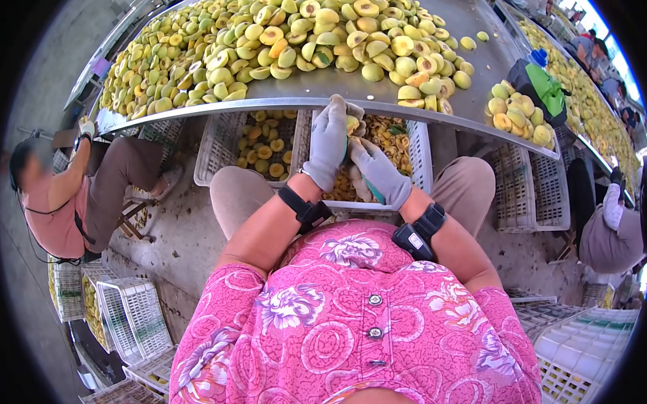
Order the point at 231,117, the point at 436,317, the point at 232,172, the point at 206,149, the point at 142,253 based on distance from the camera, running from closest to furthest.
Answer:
the point at 436,317 < the point at 232,172 < the point at 206,149 < the point at 231,117 < the point at 142,253

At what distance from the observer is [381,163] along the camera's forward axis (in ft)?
1.075

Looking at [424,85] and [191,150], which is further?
[191,150]

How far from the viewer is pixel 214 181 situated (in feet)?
1.610

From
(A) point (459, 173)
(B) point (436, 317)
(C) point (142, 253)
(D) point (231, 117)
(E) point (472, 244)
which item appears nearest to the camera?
(B) point (436, 317)

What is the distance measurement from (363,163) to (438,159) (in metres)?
0.701

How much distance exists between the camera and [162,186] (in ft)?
2.946

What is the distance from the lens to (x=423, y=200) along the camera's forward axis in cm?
31.6

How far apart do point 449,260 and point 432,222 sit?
0.068 m

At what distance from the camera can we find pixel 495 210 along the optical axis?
2.686ft

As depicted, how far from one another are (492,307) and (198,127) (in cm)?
141.1

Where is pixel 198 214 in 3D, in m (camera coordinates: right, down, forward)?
(-0.624, 0.060, 0.950)

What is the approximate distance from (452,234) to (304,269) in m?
0.231

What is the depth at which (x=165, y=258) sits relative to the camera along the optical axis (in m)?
0.914

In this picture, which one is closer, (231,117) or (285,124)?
(231,117)

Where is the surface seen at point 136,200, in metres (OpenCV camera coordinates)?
(-1.160, -0.012, 0.970)

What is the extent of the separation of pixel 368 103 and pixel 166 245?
45.51 inches

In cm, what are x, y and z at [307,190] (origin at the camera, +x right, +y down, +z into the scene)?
(-2.6, -1.8, 34.3)

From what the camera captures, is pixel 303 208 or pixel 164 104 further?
pixel 164 104

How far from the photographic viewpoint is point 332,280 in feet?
0.766

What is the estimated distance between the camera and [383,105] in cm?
42.5

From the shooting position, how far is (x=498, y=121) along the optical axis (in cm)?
42.2

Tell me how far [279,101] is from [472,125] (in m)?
0.467
